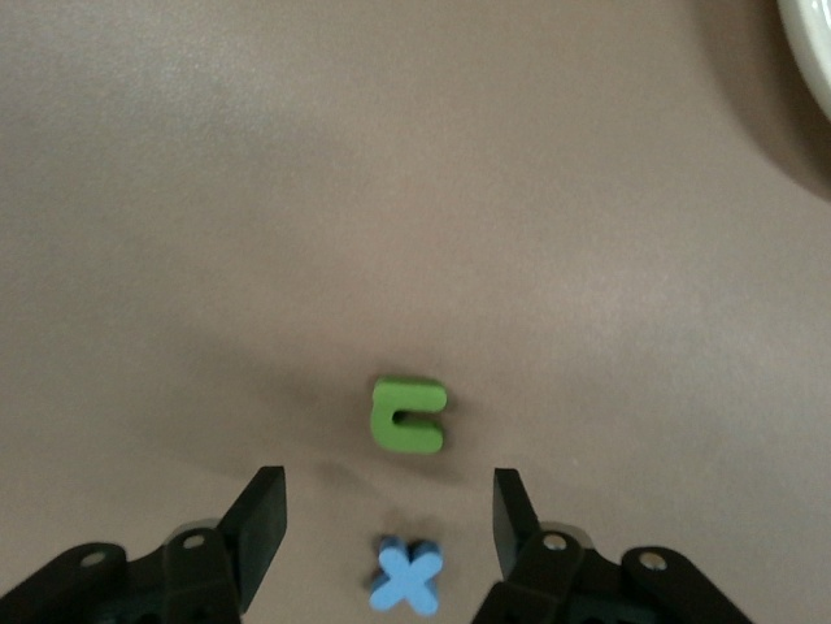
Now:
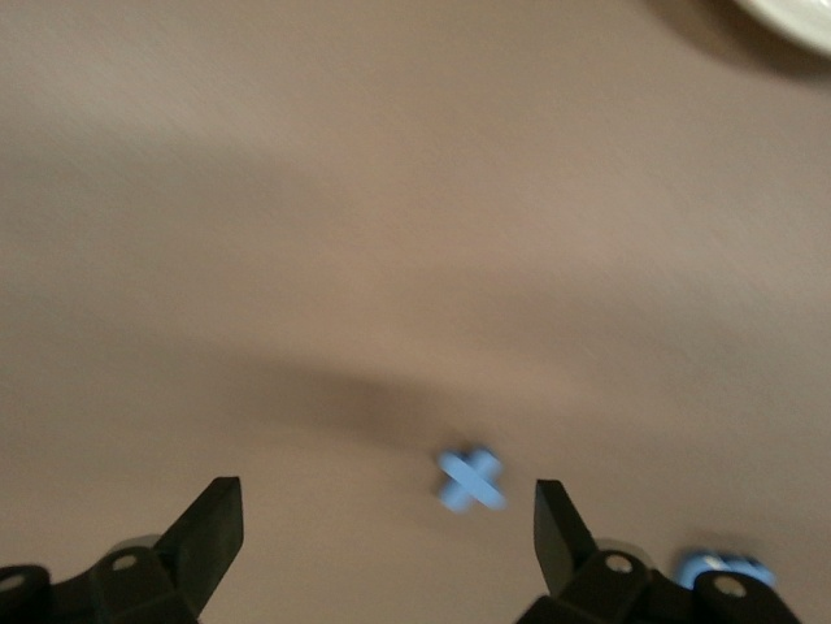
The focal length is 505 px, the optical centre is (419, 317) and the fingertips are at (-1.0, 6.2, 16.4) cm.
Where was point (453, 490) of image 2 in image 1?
[384, 588]
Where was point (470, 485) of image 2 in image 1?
[404, 585]
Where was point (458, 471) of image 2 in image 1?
[396, 568]
